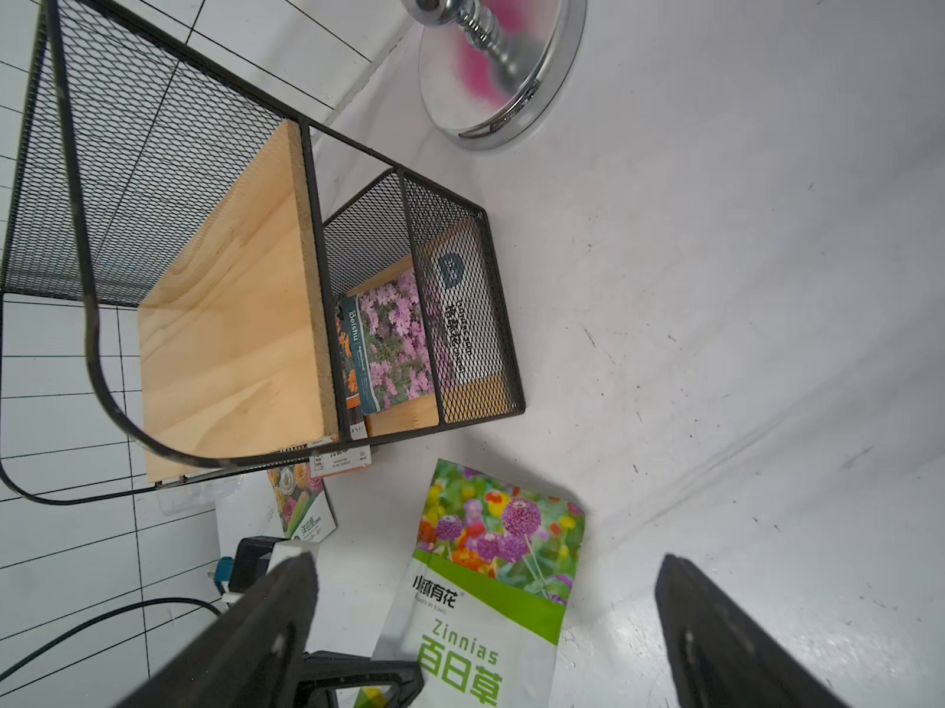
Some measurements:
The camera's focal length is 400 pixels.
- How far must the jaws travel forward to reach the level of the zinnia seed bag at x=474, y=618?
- Still 9.3 cm.
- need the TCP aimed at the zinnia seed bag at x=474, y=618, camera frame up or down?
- I'd say down.
